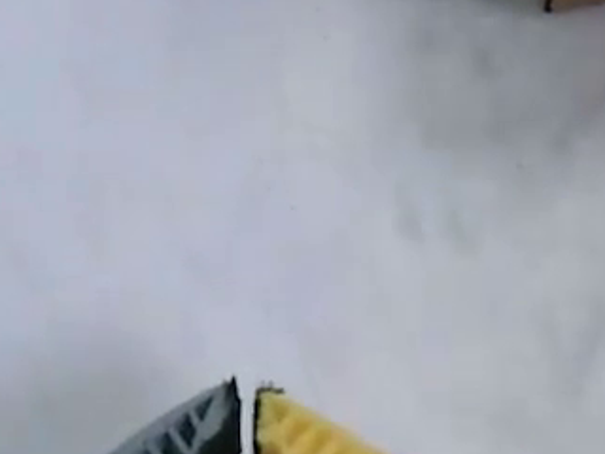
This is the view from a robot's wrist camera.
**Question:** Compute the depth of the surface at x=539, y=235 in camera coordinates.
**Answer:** 166 mm.

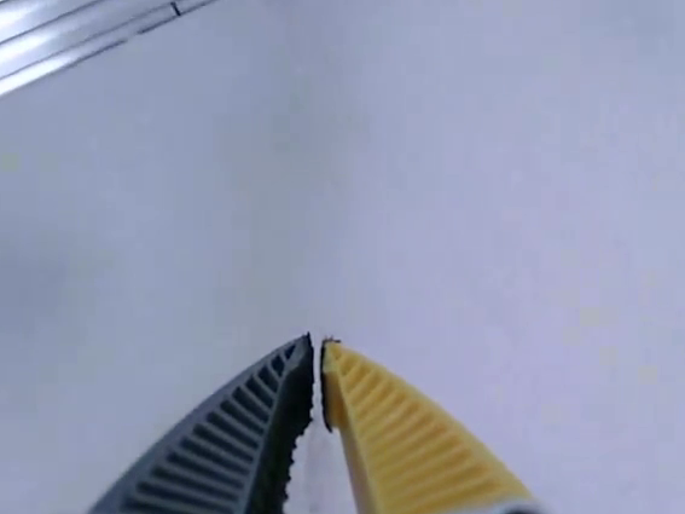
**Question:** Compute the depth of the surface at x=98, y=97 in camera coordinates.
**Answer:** 287 mm.

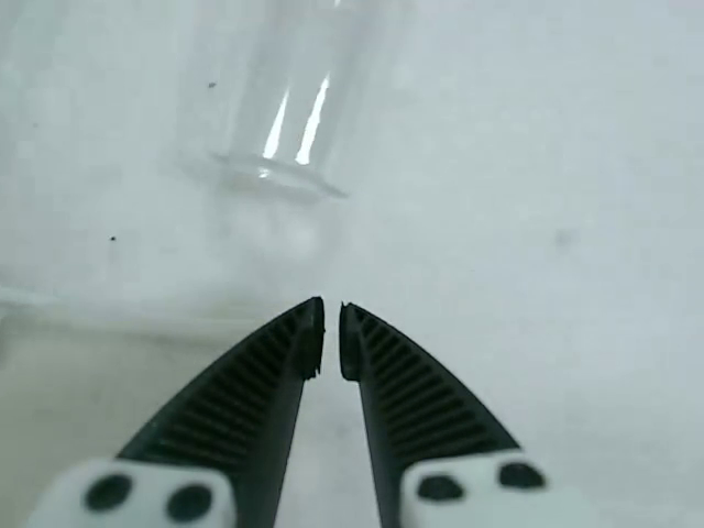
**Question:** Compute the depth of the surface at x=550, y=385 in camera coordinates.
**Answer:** 169 mm.

